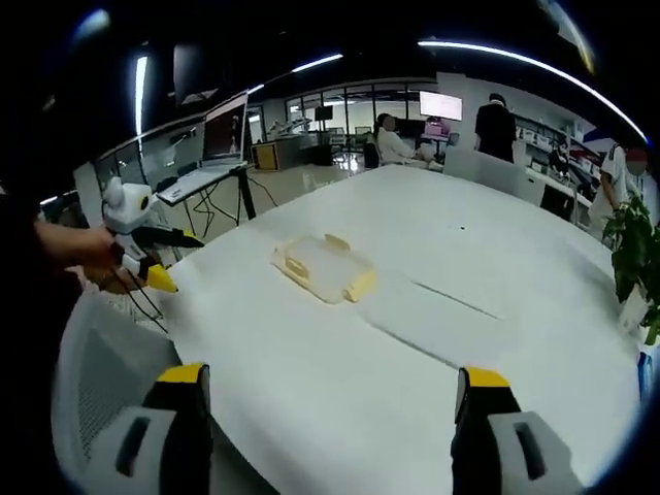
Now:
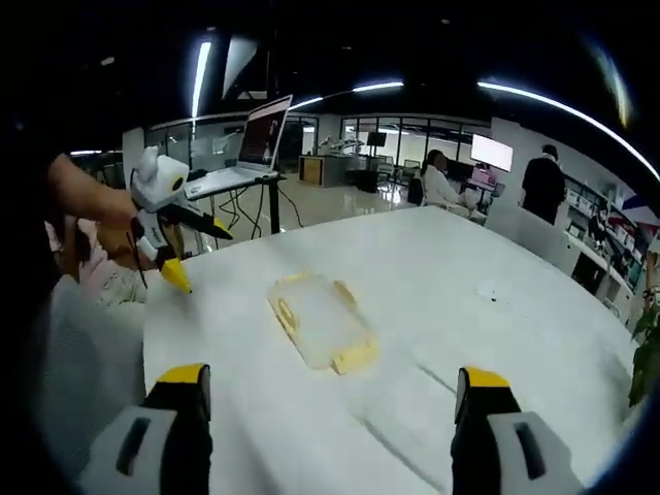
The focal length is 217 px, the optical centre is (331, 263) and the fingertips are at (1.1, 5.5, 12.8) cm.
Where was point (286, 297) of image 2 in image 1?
[291, 255]
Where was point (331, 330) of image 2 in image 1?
[336, 272]
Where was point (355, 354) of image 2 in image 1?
[361, 282]
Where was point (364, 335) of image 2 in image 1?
[364, 269]
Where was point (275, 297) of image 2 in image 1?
[281, 258]
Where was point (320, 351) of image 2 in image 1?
[332, 288]
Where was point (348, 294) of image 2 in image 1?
[341, 242]
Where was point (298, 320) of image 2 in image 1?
[306, 271]
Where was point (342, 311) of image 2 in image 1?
[339, 258]
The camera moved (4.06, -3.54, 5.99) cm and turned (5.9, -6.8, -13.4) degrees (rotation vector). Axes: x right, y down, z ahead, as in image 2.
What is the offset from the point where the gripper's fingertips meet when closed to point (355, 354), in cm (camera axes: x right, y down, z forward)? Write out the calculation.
In image 1: (361, 282)
Lens distortion: too large to triangulate
Depth by eye ≈ 25.2 cm
Right of the camera ≈ 2.9 cm
Down from the camera ≈ 11.3 cm
From the fingertips = (right, down, depth) − fingertips = (2.9, 11.3, 25.2) − (1.1, 5.5, 12.8) = (1.8, 5.8, 12.4) cm
Between the fingers? no
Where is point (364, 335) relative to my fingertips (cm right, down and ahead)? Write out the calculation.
In image 1: (364, 269)
Lens distortion: too large to triangulate
Depth by eye ≈ 28.4 cm
Right of the camera ≈ 4.5 cm
Down from the camera ≈ 10.0 cm
From the fingertips = (right, down, depth) − fingertips = (4.5, 10.0, 28.4) − (1.1, 5.5, 12.8) = (3.4, 4.5, 15.6) cm
Between the fingers? no
